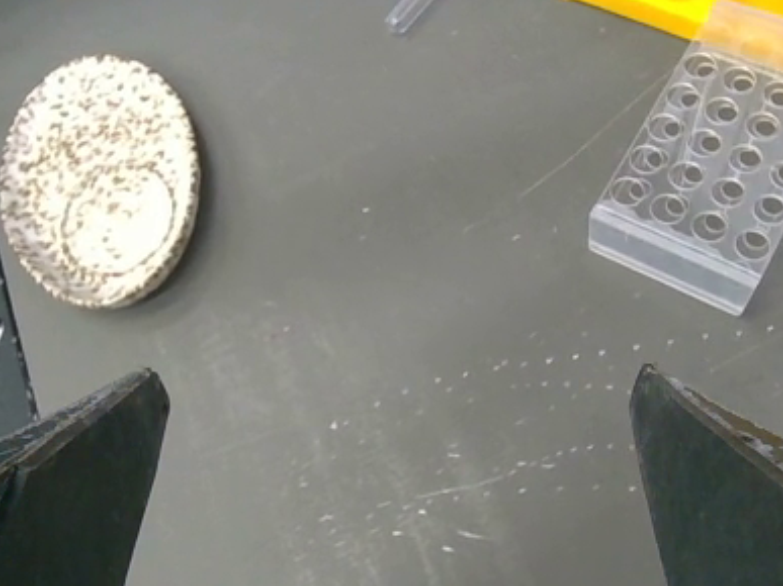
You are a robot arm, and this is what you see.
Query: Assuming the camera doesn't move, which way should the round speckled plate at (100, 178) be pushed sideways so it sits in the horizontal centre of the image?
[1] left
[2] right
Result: 2
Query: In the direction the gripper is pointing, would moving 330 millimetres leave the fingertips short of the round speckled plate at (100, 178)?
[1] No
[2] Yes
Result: 1
